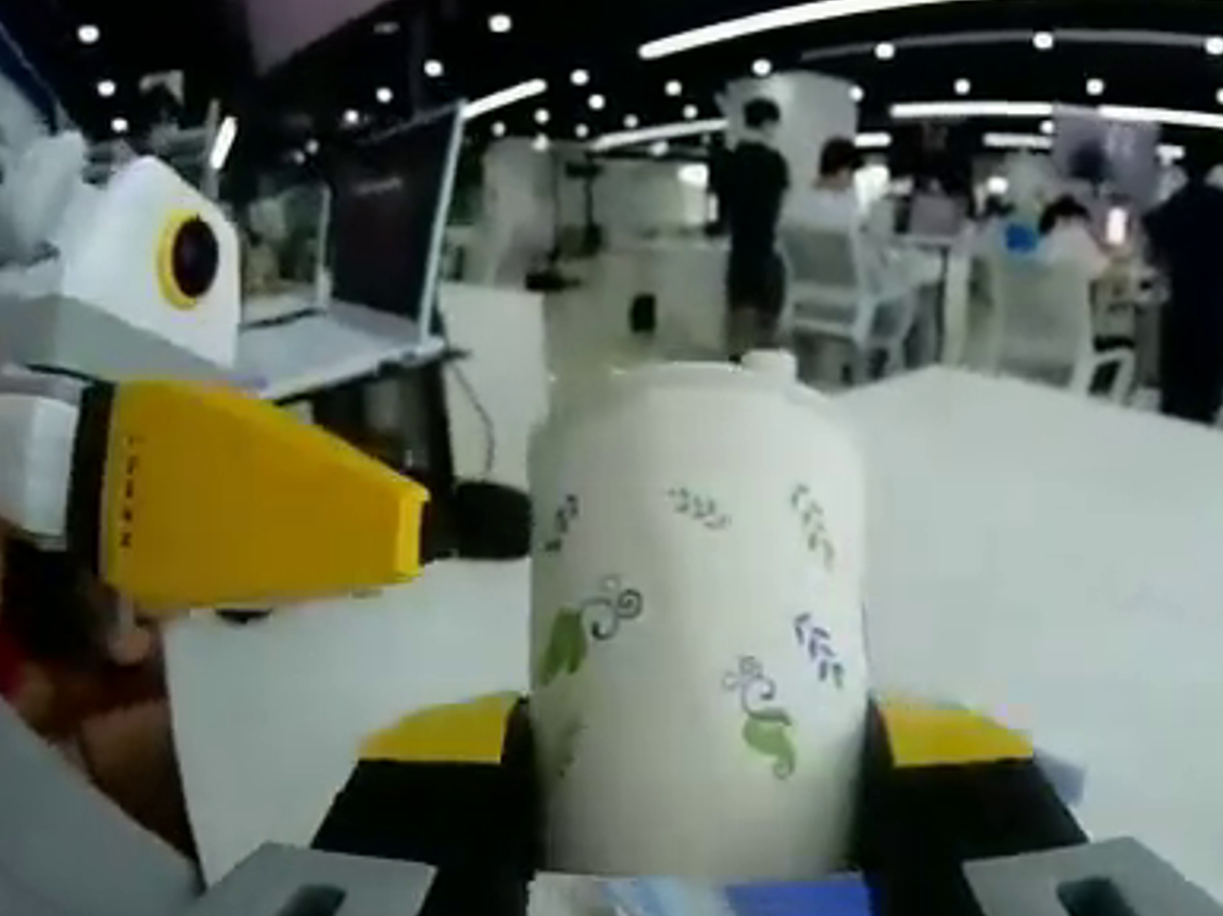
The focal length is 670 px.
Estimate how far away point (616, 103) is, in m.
5.036
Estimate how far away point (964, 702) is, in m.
0.347
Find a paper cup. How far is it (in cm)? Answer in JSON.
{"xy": [695, 489], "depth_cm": 10.1}
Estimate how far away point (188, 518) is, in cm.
8.3
